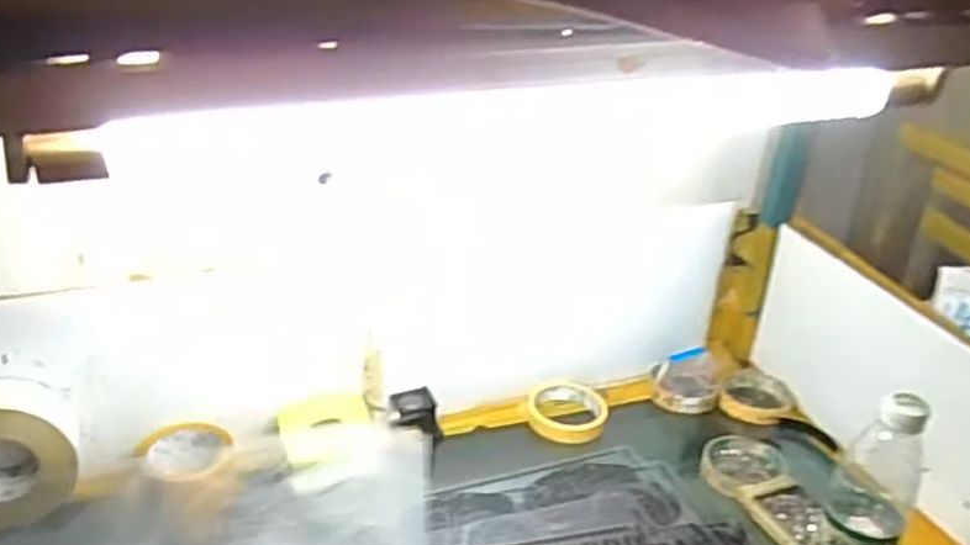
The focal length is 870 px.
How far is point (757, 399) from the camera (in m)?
1.07
